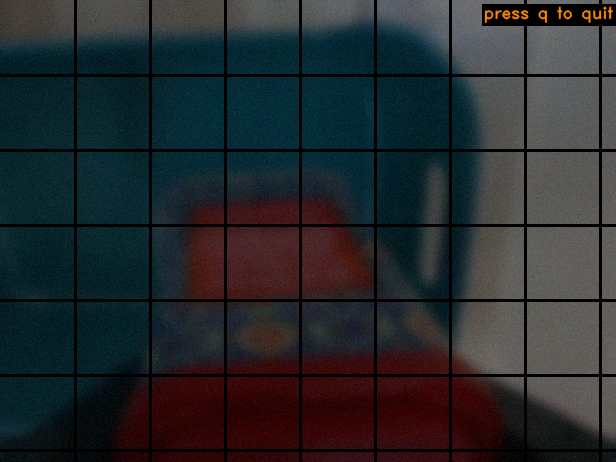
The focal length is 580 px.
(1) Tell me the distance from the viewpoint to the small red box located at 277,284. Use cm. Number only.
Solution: 8.8
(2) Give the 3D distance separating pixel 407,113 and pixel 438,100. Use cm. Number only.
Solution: 2.6
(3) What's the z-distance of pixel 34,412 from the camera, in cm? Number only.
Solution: 15.4
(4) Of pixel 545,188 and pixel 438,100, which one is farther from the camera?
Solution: pixel 545,188
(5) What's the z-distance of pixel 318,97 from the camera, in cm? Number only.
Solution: 18.5
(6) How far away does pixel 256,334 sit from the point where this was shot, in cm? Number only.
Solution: 7.6
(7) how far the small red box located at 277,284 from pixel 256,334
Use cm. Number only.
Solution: 1.3
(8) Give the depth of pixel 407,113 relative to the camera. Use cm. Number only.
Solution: 17.0
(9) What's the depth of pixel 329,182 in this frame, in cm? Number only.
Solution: 13.0
